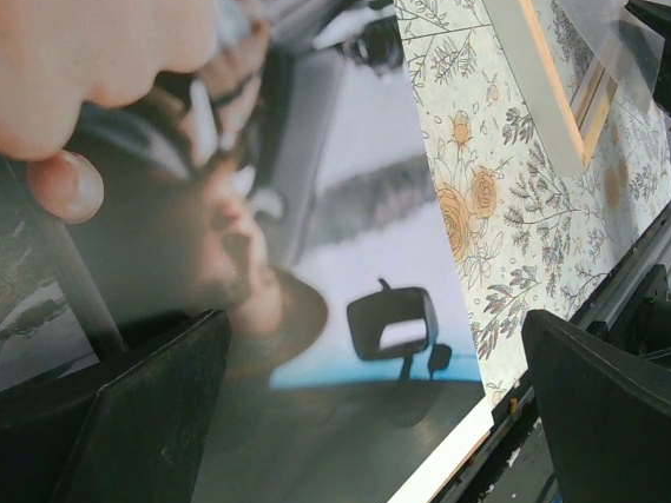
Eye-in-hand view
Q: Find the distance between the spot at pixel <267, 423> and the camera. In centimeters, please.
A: 17.2 centimeters
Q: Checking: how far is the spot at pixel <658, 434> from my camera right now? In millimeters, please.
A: 73 millimeters
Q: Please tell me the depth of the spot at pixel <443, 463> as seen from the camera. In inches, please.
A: 9.1 inches
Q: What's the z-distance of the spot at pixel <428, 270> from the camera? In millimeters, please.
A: 233 millimeters
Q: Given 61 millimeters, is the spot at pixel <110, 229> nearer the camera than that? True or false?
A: false
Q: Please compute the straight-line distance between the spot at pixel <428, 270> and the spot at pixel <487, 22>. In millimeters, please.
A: 163 millimeters
